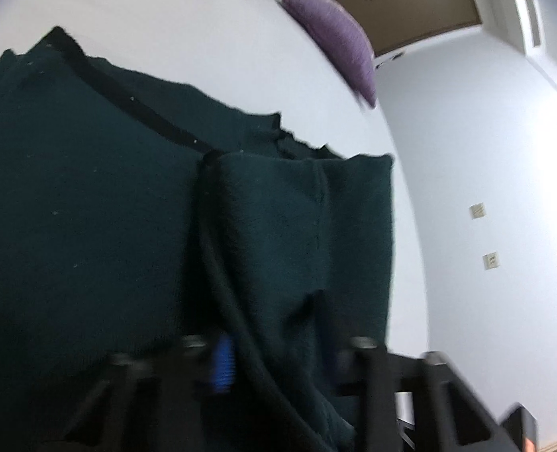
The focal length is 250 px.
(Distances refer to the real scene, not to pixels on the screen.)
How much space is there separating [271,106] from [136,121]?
176 millimetres

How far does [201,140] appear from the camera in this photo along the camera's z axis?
0.503ft

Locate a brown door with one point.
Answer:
(416, 8)

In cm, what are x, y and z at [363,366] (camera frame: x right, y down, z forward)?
(2.8, 4.6, 6.6)

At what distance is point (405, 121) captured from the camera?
5.654 feet

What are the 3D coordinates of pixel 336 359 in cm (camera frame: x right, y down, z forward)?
(1.9, 4.4, 7.0)

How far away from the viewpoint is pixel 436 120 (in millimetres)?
1535

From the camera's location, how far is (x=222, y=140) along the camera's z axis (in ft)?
0.550

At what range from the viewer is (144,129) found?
0.119m

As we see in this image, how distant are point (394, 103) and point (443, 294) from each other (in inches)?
65.71

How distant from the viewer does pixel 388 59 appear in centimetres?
202.9

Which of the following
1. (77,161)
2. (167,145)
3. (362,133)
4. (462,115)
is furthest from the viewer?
(462,115)

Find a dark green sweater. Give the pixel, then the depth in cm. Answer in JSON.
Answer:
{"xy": [77, 215], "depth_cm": 8.2}

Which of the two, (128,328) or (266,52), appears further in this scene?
(266,52)

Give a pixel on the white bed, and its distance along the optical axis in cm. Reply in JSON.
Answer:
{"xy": [197, 36], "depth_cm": 18.6}

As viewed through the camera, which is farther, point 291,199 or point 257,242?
point 291,199

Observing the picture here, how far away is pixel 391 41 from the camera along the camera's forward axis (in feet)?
5.966

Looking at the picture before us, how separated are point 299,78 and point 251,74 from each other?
14.1cm

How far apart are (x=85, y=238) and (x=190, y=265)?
5.6 centimetres

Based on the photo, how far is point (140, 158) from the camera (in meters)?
0.114
